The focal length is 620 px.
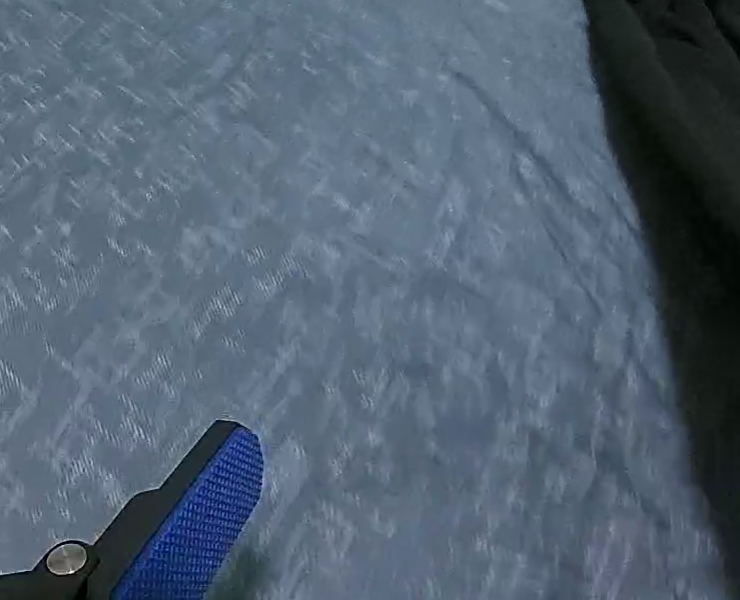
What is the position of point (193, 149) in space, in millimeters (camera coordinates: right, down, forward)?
(-79, -63, 260)

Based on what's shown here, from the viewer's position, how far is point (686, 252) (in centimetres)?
30.7

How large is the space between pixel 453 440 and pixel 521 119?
20.3 centimetres

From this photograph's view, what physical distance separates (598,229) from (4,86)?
1.002ft

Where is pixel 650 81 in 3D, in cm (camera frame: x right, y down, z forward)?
(17.4, -13.9, 34.8)

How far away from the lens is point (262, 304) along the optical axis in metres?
0.228

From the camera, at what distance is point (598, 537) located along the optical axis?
8.18 inches

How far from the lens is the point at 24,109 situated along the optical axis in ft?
0.798

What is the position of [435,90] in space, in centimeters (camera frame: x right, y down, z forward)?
(3.4, -11.7, 33.3)

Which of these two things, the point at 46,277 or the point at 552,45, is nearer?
the point at 46,277

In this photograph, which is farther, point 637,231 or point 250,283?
point 637,231

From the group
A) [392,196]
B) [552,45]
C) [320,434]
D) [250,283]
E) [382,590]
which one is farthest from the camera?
[552,45]

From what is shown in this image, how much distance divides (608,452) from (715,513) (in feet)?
0.191

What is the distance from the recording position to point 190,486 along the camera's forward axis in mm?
97

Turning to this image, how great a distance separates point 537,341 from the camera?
0.820 ft

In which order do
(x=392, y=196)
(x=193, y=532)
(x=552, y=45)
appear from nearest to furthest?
(x=193, y=532) < (x=392, y=196) < (x=552, y=45)

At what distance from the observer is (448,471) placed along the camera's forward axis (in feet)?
0.690

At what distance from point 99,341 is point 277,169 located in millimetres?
110

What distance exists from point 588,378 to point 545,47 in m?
0.269

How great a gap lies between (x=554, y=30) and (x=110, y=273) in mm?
371

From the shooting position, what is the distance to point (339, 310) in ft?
0.773

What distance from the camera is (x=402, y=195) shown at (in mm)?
278

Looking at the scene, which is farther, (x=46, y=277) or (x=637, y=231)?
(x=637, y=231)
